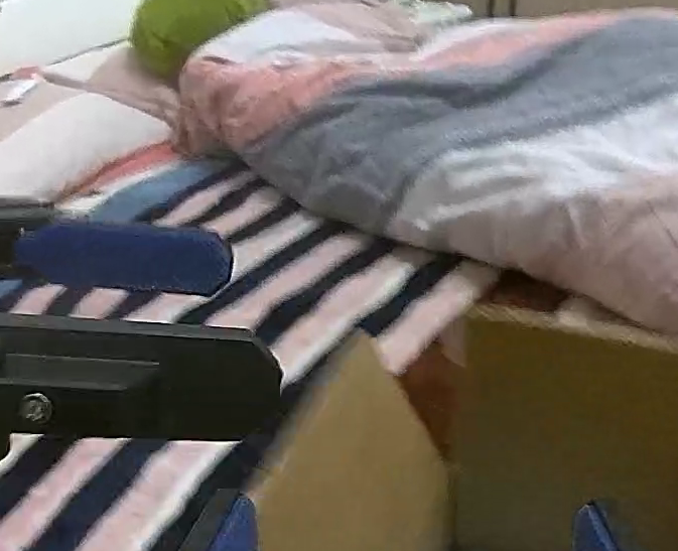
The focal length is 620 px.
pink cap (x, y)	can't see any pink cap
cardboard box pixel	662,425
